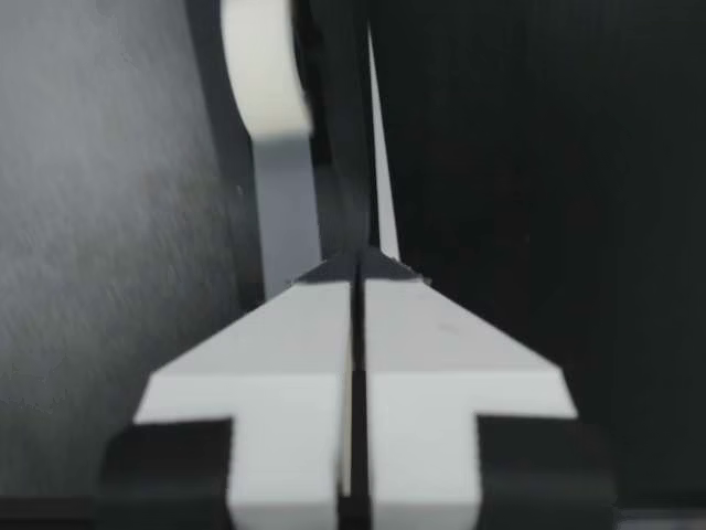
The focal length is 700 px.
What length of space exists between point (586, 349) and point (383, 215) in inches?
3.72

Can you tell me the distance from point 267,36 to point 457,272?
0.383 ft

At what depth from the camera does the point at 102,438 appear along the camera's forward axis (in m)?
0.300

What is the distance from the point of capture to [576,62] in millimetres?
257

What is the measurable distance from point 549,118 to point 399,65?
0.194ft

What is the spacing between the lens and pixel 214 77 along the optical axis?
0.266 meters

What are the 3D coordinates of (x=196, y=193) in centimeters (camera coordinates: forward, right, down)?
(27.6, -6.0, -3.2)

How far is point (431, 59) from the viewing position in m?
0.261

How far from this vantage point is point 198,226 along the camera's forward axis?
278mm

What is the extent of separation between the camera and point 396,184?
27.1 cm

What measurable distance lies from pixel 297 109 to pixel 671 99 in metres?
0.139

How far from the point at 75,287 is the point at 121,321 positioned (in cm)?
2.4

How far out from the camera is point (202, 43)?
0.265m

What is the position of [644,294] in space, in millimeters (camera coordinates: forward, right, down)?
(268, 113, 7)

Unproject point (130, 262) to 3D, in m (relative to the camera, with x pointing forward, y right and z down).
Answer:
(0.284, -0.089, -0.005)

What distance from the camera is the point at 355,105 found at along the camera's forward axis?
0.230 m

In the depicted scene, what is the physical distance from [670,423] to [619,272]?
0.064 m

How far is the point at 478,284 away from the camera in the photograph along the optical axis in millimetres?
273
